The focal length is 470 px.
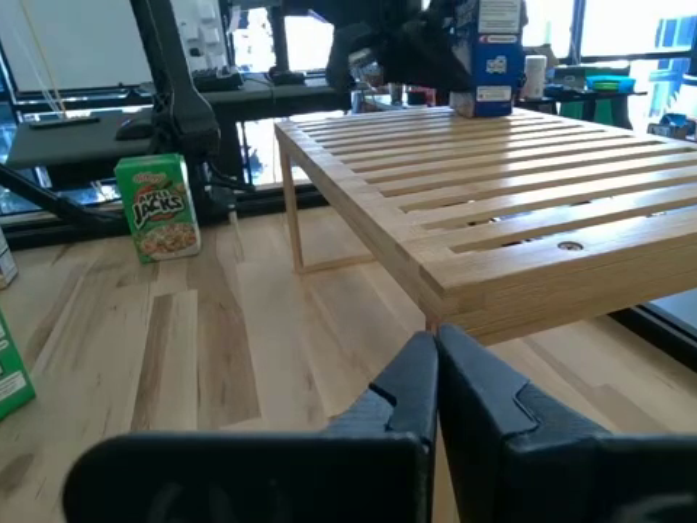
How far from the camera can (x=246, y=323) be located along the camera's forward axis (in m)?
0.461

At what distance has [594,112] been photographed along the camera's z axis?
277.0 cm

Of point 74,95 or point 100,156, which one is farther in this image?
point 74,95

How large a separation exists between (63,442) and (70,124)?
109.9cm

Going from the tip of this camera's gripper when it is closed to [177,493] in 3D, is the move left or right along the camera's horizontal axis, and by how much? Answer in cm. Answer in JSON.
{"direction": "left", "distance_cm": 3.4}

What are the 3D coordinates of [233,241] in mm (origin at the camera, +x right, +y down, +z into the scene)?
(-155, -27, 656)

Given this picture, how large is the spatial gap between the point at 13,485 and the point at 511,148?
15.26 inches

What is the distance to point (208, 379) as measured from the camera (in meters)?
0.387

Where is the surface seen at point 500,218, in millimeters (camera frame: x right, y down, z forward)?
(67, -19, 201)

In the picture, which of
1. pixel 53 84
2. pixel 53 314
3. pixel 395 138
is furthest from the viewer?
pixel 53 84

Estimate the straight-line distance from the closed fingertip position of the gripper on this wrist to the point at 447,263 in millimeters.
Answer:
60

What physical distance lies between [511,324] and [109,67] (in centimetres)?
339.9

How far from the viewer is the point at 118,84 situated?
3.028 metres

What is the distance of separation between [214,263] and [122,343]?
0.169m

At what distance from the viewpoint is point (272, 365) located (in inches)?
15.63

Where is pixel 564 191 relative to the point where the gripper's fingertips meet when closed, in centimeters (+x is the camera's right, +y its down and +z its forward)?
(8.7, -5.4, 11.7)

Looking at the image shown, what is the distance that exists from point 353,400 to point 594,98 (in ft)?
9.509

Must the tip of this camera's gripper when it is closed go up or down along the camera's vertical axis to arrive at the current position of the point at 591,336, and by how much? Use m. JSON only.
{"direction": "down", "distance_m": 0.047}

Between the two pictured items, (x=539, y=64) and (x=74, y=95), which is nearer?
(x=539, y=64)

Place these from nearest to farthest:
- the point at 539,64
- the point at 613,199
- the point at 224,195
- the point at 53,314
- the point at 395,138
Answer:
the point at 613,199 → the point at 395,138 → the point at 53,314 → the point at 224,195 → the point at 539,64

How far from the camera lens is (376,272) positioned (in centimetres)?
53.9

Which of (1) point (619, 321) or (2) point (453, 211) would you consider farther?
(1) point (619, 321)

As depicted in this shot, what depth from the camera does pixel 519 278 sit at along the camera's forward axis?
0.507 ft

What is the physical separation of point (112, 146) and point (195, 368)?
76.6 centimetres

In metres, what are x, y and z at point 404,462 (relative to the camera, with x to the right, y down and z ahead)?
(0.004, 0.015, 0.034)

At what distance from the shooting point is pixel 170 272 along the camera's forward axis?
58.2cm

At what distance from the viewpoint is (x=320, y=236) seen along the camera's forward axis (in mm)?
649
